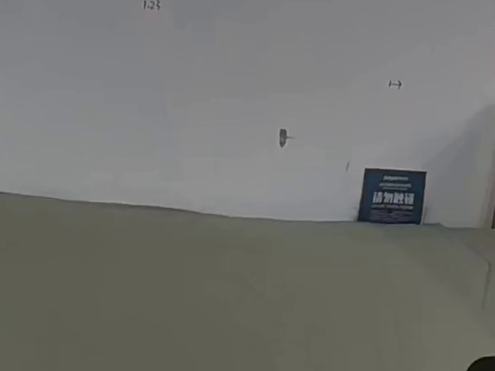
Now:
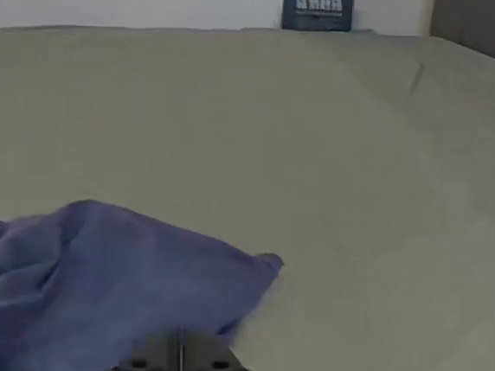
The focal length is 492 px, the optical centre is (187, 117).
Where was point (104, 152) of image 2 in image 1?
[231, 356]
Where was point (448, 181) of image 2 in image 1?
out of view
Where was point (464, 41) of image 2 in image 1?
out of view
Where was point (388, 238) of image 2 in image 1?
out of view
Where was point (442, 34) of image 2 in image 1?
out of view
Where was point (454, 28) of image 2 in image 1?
out of view
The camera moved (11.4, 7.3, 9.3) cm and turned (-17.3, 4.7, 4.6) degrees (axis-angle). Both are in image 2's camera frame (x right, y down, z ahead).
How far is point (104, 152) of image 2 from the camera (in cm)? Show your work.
In image 1: (231, 356)
Lens distortion: too large to triangulate
Depth ≈ 53.5 cm
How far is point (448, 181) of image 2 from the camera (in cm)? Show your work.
In image 1: out of view, so can't triangulate
Depth ≈ 48.6 cm
